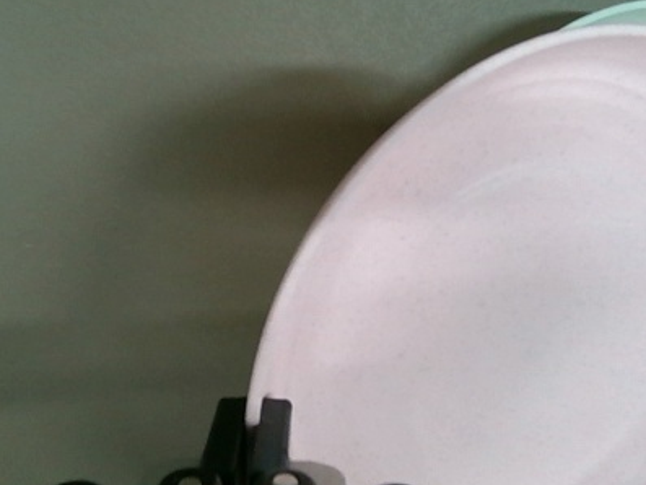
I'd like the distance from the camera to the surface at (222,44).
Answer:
221mm
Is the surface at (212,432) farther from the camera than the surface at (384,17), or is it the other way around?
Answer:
the surface at (384,17)
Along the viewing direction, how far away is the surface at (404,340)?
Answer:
201mm
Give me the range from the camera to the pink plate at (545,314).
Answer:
216mm
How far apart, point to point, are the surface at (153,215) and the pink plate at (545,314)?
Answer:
141mm
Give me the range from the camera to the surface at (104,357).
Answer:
237mm
